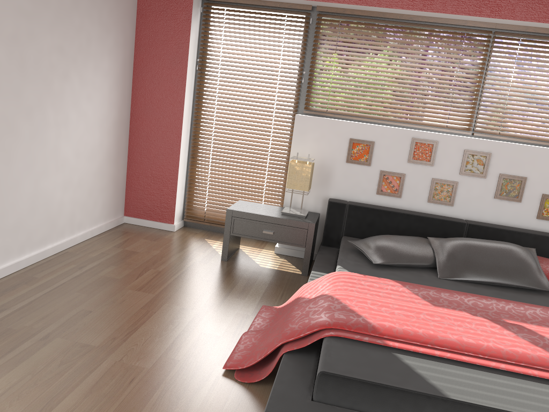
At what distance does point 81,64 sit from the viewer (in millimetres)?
3431

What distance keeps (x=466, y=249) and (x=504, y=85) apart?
61.2 inches

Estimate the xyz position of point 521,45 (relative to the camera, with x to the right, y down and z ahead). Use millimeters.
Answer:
(1954, -1268, 3754)

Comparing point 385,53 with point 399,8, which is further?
point 385,53

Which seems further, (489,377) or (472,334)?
(472,334)

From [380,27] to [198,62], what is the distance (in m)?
1.61

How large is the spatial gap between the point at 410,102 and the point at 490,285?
1.72 meters

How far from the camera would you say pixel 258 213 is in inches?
145

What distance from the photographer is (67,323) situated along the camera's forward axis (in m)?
2.52

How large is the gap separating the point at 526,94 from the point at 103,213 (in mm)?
3660

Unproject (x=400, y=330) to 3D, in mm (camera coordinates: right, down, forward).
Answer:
(562, 552, 2116)

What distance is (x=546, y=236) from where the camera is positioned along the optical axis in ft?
11.6

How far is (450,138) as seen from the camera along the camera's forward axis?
12.2ft

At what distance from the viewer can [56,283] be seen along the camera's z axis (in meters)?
2.98

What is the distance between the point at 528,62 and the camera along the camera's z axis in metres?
3.83

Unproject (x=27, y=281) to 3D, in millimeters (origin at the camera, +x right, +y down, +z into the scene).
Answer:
(-1534, 468, 2954)

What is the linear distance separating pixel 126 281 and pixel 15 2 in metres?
1.79

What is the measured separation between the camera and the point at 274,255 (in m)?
4.09

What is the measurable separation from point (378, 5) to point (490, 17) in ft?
2.78

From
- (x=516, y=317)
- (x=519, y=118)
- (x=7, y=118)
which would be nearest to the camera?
(x=516, y=317)

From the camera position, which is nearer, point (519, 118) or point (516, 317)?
point (516, 317)

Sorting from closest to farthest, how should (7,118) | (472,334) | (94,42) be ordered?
(472,334), (7,118), (94,42)

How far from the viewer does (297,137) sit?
12.9ft
